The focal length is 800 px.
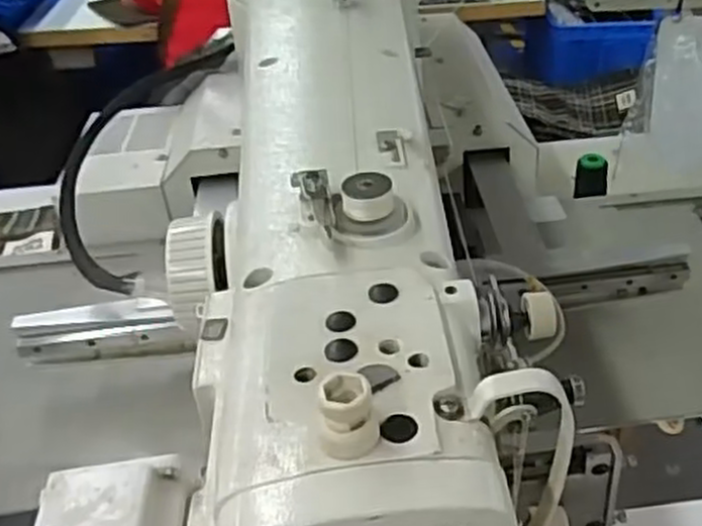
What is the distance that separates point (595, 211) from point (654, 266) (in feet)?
0.60

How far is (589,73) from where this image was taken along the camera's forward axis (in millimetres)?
1874

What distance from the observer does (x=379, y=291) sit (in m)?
0.33

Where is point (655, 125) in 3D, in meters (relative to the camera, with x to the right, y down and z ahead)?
(0.402, -0.181, 0.994)

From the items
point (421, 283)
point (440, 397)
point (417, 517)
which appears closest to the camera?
point (417, 517)

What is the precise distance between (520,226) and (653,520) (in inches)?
11.02

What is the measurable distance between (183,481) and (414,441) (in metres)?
0.08

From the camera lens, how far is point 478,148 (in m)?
0.82

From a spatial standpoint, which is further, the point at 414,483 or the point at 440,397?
the point at 440,397

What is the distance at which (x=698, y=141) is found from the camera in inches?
39.19

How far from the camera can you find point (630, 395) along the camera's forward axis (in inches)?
24.25

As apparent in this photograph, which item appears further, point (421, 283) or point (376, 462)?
point (421, 283)

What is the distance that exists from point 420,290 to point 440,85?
0.59 m

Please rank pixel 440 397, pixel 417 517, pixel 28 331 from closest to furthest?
pixel 417 517, pixel 440 397, pixel 28 331

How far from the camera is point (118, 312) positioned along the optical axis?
67.1cm

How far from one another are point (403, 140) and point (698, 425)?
328 millimetres

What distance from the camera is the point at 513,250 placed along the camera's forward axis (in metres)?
0.68

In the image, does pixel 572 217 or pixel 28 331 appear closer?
pixel 28 331

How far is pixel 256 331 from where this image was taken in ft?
1.09

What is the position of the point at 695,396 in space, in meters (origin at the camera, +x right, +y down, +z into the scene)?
(0.279, 0.107, 0.613)

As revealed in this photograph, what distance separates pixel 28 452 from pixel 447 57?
0.60 m

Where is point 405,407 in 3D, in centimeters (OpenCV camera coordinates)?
(2.0, 4.9, 27.5)

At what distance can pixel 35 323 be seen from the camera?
65.9cm
